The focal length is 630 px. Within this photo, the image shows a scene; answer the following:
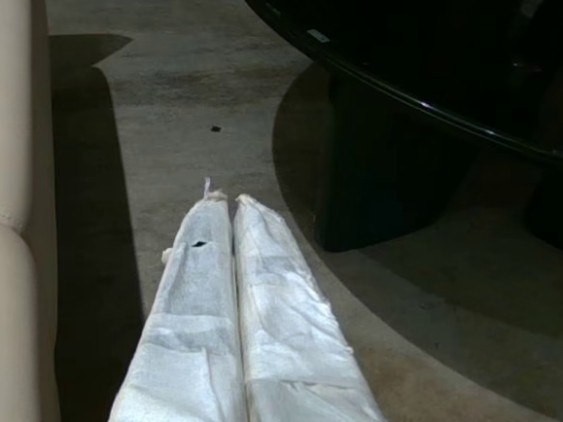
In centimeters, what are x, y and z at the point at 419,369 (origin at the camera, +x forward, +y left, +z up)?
(90.6, -18.7, -22.3)

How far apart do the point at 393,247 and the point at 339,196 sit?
0.19 m

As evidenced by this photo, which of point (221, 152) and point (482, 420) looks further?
point (221, 152)

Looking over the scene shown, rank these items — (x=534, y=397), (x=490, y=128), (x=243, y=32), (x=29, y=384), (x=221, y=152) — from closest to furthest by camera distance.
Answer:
1. (x=29, y=384)
2. (x=490, y=128)
3. (x=534, y=397)
4. (x=221, y=152)
5. (x=243, y=32)

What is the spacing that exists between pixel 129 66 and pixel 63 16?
276 millimetres

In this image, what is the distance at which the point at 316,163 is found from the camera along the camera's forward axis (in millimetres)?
1202

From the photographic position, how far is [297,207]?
43.59 inches

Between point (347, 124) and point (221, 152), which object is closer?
point (347, 124)

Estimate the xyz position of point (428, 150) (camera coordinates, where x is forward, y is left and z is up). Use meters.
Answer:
(0.918, -0.195, 0.081)

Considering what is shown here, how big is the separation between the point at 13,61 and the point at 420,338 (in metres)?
0.67

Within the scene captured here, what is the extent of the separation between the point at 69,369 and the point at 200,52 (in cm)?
86.2

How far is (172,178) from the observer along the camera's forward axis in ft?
3.66

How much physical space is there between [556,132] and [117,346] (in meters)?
0.58

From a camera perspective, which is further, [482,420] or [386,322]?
[386,322]

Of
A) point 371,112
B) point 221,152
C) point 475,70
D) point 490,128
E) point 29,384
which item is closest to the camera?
point 29,384

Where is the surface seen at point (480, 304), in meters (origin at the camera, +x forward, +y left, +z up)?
(1.012, -0.296, -0.145)

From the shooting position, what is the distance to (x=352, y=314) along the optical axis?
95.4 centimetres

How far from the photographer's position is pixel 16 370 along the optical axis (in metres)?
0.34

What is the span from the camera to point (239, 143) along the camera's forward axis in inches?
47.90

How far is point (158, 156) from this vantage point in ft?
3.79

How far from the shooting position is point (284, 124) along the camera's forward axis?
127.7 cm

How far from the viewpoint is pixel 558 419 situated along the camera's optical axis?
88.8cm

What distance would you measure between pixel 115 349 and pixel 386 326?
0.40 meters
